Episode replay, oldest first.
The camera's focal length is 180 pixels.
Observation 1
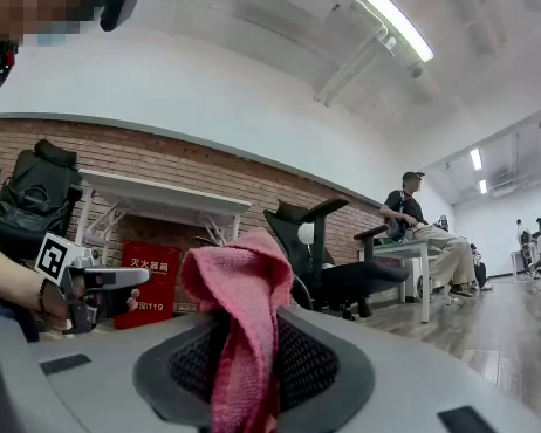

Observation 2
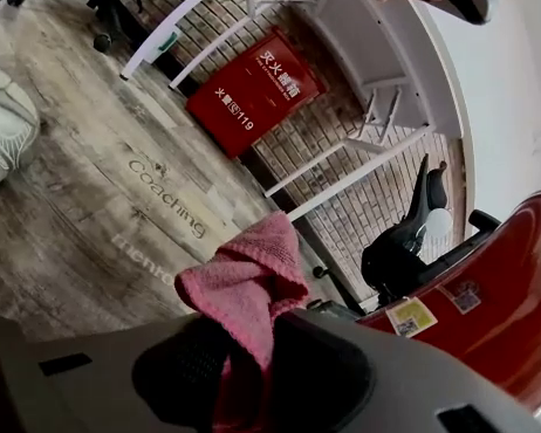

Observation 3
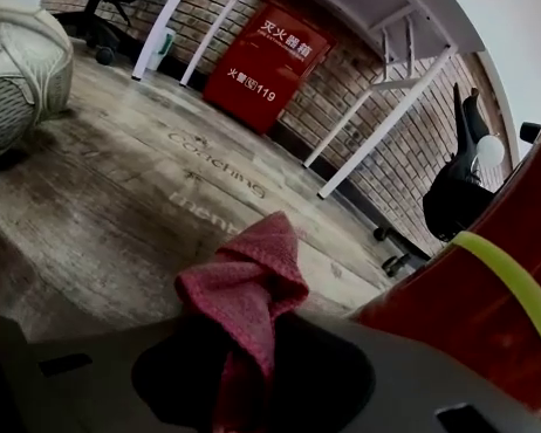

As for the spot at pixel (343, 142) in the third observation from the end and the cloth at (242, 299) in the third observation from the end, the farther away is the spot at pixel (343, 142) in the third observation from the end.
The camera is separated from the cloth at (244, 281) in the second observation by 87 mm.
